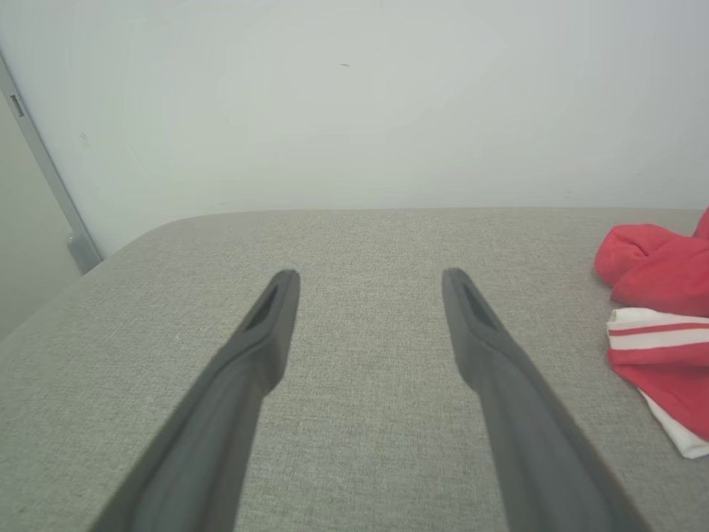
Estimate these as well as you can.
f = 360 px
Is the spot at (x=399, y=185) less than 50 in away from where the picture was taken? yes
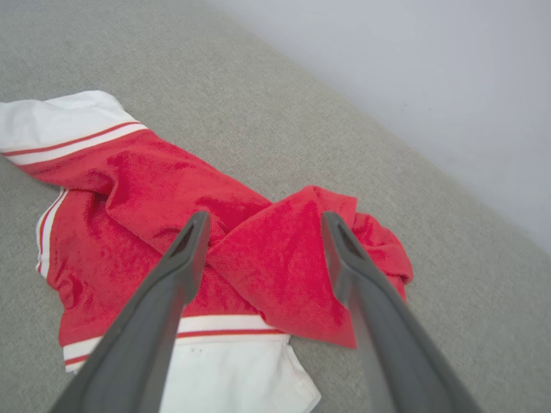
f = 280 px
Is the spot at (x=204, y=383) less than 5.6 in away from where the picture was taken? no
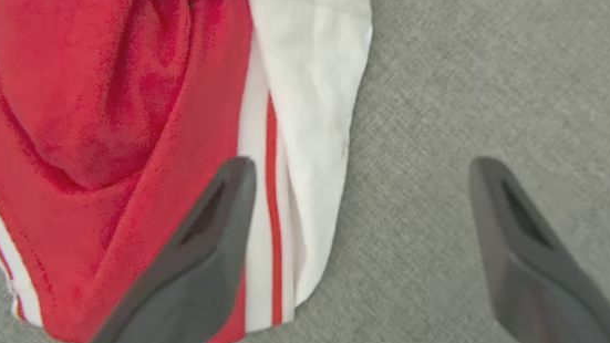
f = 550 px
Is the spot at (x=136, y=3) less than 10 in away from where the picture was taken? yes
